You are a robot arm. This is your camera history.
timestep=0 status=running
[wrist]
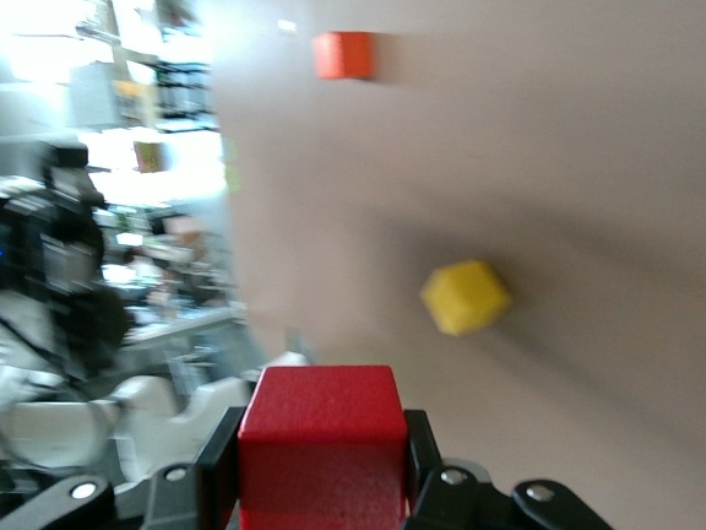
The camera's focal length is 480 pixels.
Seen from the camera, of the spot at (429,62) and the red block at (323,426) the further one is the spot at (429,62).
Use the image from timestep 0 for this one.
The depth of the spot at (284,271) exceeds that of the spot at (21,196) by 0.69 m.
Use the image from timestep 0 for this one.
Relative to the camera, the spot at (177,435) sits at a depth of 0.91 m.
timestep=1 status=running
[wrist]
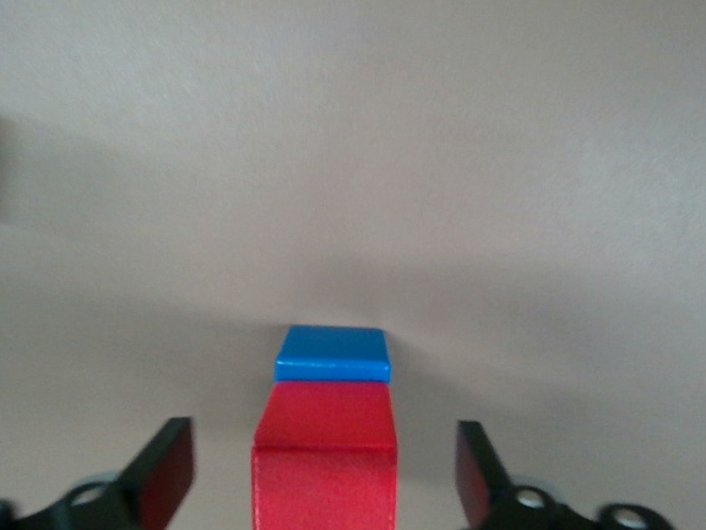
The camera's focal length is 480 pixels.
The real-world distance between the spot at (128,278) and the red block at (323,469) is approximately 0.15 m.
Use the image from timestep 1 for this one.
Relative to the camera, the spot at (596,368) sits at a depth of 0.25 m.
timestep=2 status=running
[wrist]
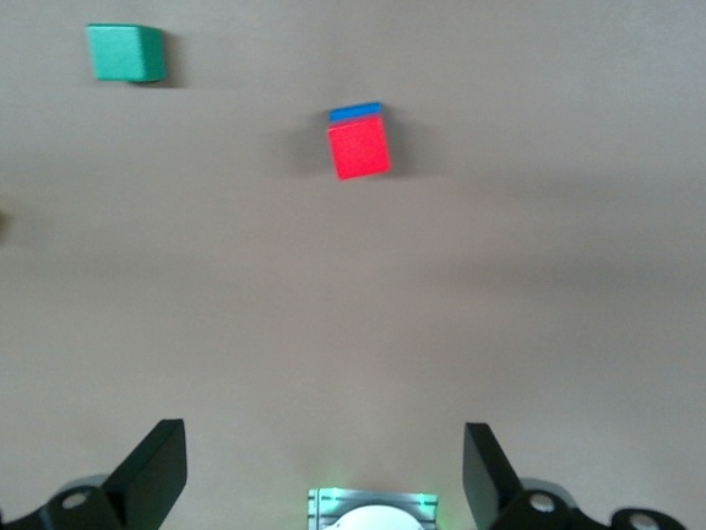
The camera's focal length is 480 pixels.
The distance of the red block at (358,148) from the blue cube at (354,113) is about 0.05 m.
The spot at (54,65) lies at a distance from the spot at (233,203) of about 0.23 m.
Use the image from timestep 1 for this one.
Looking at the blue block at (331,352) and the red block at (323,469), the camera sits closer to the red block.
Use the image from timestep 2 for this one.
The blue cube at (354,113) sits 0.45 m from the camera.
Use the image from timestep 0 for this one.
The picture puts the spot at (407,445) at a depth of 0.14 m.
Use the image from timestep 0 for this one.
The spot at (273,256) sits 1.11 m from the camera.
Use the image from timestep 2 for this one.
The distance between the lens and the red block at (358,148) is 0.43 m.
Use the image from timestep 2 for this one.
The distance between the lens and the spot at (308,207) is 0.55 m.
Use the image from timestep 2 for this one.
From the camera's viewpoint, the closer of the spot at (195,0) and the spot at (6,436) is the spot at (195,0).
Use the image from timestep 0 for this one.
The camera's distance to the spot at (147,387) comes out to 0.96 m.
